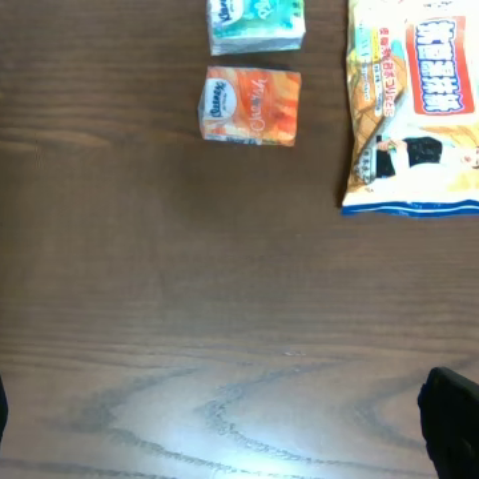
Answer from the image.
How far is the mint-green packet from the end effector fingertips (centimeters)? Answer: approx. 30.8 cm
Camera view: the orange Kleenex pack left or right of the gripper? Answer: right
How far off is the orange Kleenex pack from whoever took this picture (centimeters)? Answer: approx. 32.5 cm
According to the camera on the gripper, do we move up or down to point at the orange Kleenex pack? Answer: up
